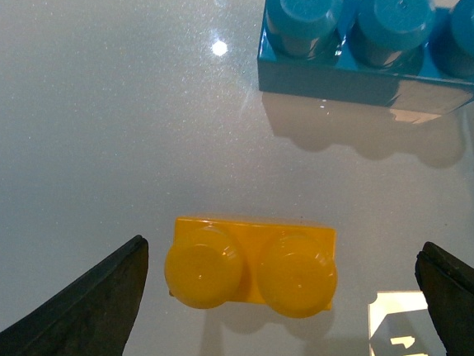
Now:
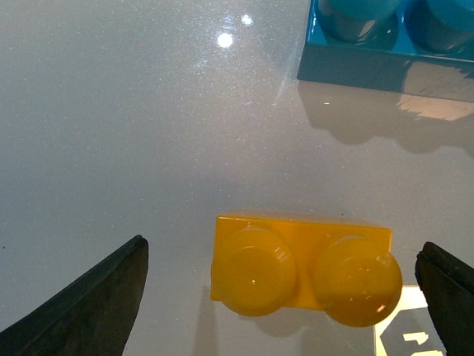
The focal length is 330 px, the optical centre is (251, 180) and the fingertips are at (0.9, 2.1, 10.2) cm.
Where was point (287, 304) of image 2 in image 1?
[234, 298]
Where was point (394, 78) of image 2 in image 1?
[344, 90]
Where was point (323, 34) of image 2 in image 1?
[273, 51]
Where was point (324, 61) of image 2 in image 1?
[279, 75]
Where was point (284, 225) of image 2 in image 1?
[237, 226]
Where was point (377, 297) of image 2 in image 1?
[312, 291]
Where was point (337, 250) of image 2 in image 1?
[279, 249]
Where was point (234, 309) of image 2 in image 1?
[185, 302]
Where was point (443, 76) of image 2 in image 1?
[387, 89]
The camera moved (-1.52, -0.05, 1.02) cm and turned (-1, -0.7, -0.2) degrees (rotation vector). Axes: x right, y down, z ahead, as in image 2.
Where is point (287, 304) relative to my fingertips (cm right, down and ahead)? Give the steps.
Same point in image 1: (234, 298)
Lens distortion: small
With the camera's turn undone = (234, 298) rotated by (1, 0.7, 0.2) degrees = (238, 291)
Shift in x = 238 − 287 = -49 px
Pixels from centre = 238 − 251 = -13 px
Depth = (focal length × move right − pixels from centre × move ahead) / shift = (330 × (-1.52) − (-13) × 1.02) / (-49) = (-501.6 − (-13.26)) / (-49) = -488.34 / (-49) = 10.0 cm
Right of the camera = (x − centre x) × depth / focal length = (287 − 251) × 10.0 / 330 = 1.1 cm
Down from the camera = (y − centre y) × depth / focal length = (304 − 180) × 10.0 / 330 = 3.8 cm
From the fingertips = (right, down, depth) − fingertips = (1.1, 3.8, 10.0) − (0.9, 2.1, 10.2) = (0.2, 1.7, -0.2) cm
Between the fingers? maybe
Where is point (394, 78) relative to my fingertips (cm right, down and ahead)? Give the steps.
Same point in image 1: (344, 90)
Lens distortion: small
With the camera's turn undone = (344, 90) rotated by (1, 0.7, 0.2) degrees = (349, 84)
Shift in x = 349 − 394 = -45 px
Pixels from centre = 349 − 251 = 98 px
Depth = (focal length × move right − pixels from centre × move ahead) / shift = (330 × (-1.52) − 98 × 1.02) / (-45) = (-501.6 − 99.96) / (-45) = -601.56 / (-45) = 13.4 cm
Right of the camera = (x − centre x) × depth / focal length = (394 − 251) × 13.4 / 330 = 5.8 cm
Down from the camera = (y − centre y) × depth / focal length = (78 − 180) × 13.4 / 330 = -4.1 cm
From the fingertips = (right, down, depth) − fingertips = (5.8, -4.1, 13.4) − (0.9, 2.1, 10.2) = (4.9, -6.2, 3.2) cm
Between the fingers? no
